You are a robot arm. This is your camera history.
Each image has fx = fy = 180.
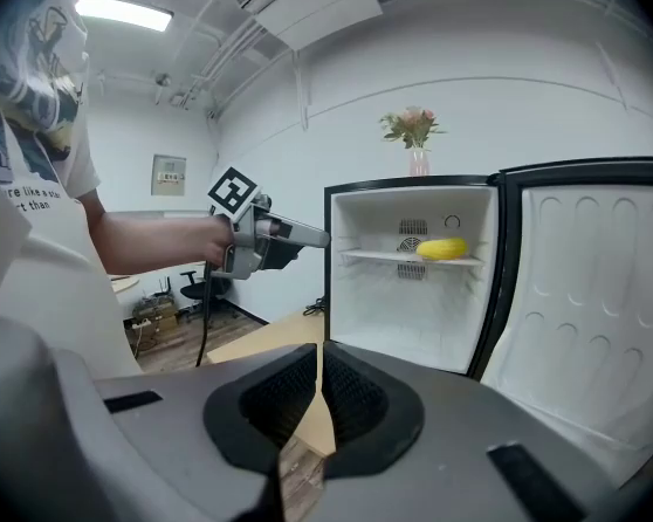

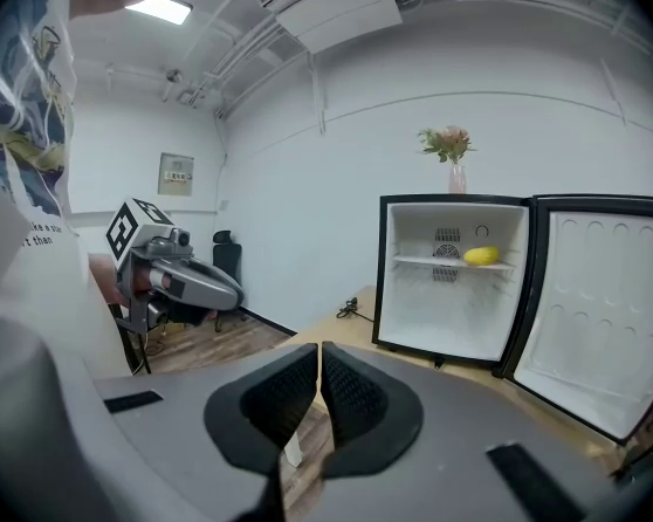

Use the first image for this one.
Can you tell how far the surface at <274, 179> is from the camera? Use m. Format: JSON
{"answer_m": 1.508}

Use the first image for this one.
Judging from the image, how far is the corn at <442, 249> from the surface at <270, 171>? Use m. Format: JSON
{"answer_m": 1.638}

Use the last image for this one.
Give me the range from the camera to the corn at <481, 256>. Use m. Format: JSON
{"answer_m": 0.367}

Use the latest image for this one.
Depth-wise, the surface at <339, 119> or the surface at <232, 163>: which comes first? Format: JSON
{"answer": "surface at <339, 119>"}

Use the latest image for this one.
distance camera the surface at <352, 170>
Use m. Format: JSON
{"answer_m": 1.205}

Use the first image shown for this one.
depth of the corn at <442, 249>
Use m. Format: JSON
{"answer_m": 0.342}

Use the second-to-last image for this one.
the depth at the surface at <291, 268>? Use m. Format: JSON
{"answer_m": 1.515}

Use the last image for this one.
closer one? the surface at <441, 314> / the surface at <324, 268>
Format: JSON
{"answer": "surface at <441, 314>"}

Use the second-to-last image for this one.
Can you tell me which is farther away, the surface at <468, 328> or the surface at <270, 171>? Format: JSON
{"answer": "surface at <270, 171>"}

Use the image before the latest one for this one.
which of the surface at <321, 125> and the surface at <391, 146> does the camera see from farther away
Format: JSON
{"answer": "surface at <321, 125>"}

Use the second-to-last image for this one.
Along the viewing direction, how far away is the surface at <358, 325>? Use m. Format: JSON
{"answer_m": 0.551}

